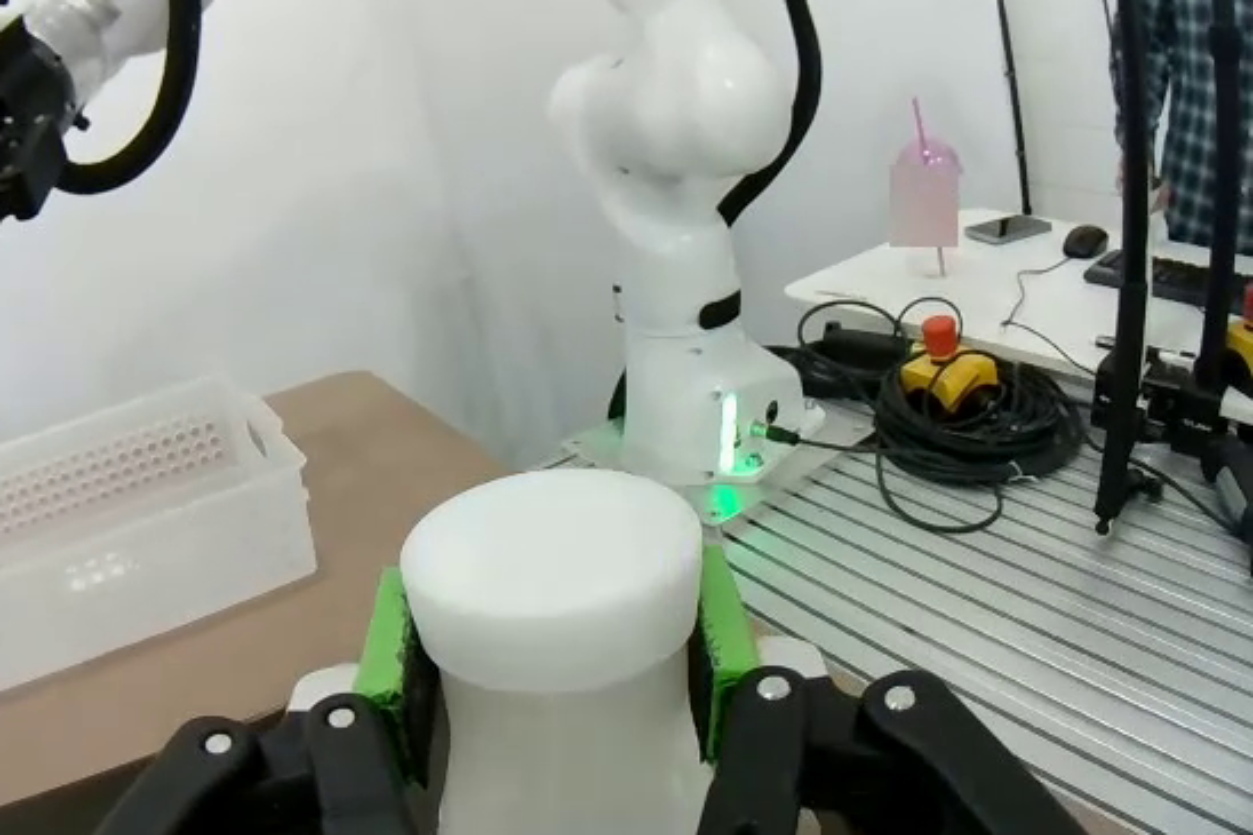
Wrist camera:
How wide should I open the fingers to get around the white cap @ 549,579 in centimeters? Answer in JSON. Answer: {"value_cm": 4.6}
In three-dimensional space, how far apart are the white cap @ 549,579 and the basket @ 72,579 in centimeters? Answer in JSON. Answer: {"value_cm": 36.2}
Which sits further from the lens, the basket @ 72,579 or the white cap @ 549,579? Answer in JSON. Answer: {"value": "basket"}
